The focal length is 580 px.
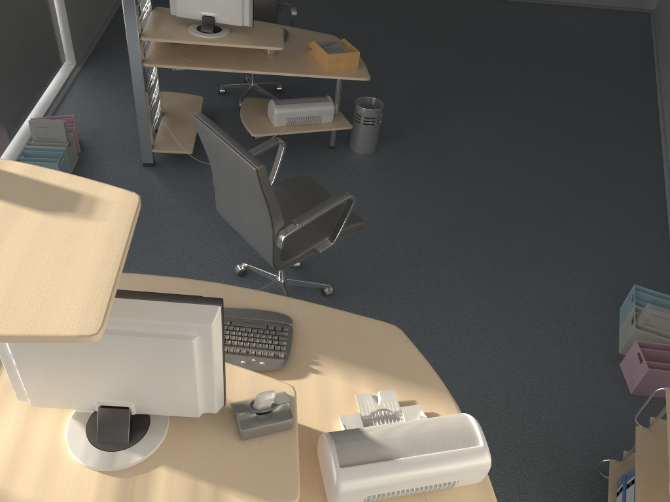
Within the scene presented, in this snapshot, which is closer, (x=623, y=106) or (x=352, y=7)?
(x=623, y=106)

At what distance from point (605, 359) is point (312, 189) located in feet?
5.80

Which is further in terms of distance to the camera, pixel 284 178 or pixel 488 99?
pixel 488 99

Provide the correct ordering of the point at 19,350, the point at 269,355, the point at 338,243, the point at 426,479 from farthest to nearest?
the point at 338,243
the point at 269,355
the point at 426,479
the point at 19,350

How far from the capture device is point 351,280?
10.8 feet

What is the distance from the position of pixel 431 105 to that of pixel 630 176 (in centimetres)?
173

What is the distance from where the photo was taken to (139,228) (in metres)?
3.45

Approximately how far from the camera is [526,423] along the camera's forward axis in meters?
2.67

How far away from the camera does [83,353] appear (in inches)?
50.9

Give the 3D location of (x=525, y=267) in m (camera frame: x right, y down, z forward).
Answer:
(1.16, 0.10, 3.54)

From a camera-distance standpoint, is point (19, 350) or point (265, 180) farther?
point (265, 180)

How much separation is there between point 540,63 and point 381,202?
11.2 ft

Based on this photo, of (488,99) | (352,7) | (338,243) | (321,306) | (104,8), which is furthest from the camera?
(352,7)

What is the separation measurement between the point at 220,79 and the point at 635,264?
3611 millimetres

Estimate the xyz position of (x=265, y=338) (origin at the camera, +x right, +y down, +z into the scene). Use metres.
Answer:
(-0.23, 0.29, 1.92)

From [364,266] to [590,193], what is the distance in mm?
2000

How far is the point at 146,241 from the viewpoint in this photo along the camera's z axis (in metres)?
3.36

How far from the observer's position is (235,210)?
265 centimetres

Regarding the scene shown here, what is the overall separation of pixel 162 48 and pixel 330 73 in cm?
108

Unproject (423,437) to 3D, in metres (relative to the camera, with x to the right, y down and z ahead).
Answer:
(0.24, 0.50, 1.54)

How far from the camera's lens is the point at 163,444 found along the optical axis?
145cm

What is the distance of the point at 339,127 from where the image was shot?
4072mm

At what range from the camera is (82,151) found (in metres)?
4.01
